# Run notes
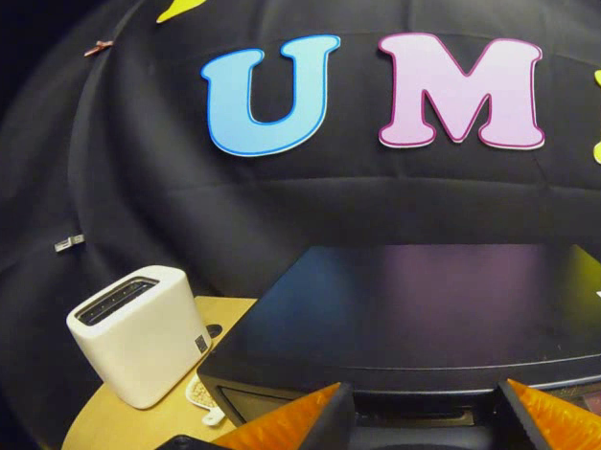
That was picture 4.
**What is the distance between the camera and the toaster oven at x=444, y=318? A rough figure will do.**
0.17 m

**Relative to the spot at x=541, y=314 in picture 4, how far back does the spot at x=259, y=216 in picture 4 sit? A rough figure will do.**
0.55 m

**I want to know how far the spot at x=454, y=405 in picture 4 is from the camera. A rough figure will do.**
0.11 m

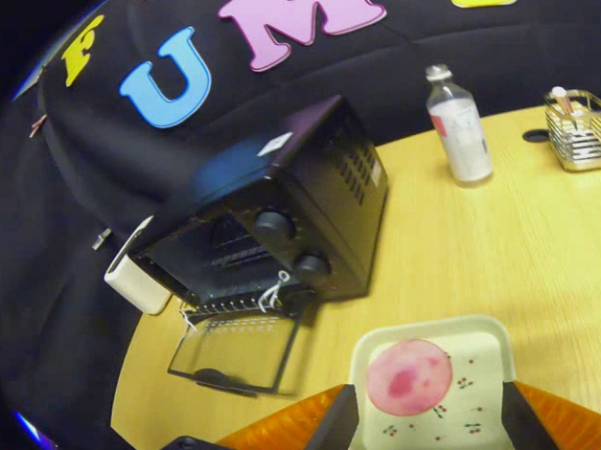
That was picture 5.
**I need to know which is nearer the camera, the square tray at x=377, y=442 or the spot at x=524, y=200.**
the square tray at x=377, y=442

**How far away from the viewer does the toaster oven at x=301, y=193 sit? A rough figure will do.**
0.27 m

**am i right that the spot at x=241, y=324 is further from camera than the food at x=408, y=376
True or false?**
true

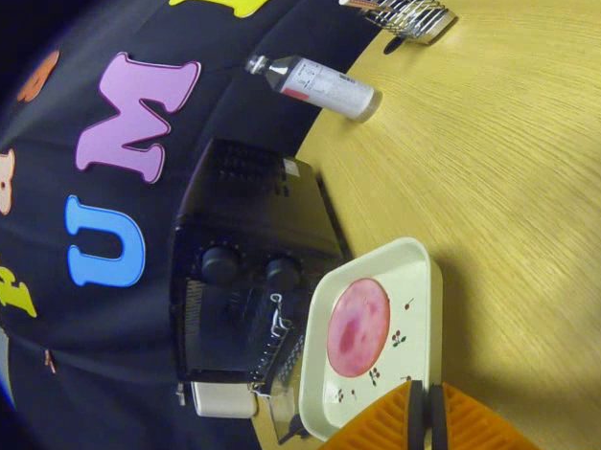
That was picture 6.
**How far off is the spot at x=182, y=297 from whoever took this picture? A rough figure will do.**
0.32 m

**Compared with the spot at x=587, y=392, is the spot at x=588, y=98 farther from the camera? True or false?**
true

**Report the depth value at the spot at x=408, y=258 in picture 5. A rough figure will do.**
0.35 m

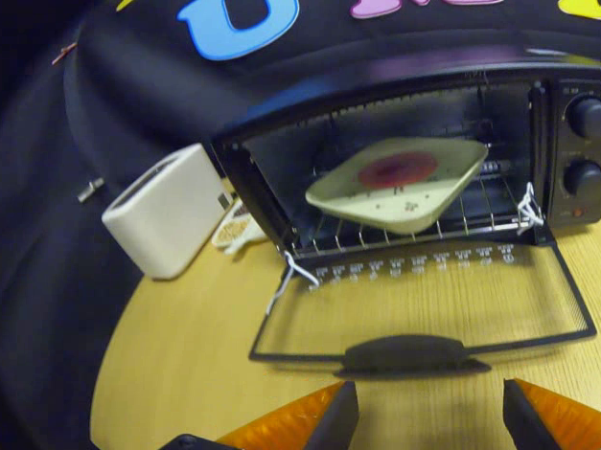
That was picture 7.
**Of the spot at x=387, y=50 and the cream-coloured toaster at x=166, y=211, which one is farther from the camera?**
the spot at x=387, y=50

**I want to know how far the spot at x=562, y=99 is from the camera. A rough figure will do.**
0.14 m

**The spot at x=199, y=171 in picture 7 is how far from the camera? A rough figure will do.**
0.53 m

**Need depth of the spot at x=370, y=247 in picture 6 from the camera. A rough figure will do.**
0.32 m

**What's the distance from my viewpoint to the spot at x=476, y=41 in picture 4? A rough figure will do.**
0.49 m

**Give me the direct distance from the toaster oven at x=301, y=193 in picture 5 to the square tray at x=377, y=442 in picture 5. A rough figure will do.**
0.25 m

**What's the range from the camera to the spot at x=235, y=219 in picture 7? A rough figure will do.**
0.54 m

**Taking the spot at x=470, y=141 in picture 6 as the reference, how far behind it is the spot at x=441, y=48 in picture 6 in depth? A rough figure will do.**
0.08 m

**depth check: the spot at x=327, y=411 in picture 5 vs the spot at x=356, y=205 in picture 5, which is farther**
the spot at x=356, y=205 in picture 5

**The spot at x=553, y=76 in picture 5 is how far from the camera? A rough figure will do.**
0.50 m

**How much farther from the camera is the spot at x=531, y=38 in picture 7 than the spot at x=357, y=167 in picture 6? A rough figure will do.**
0.07 m

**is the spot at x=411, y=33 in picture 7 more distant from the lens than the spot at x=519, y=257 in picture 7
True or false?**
true

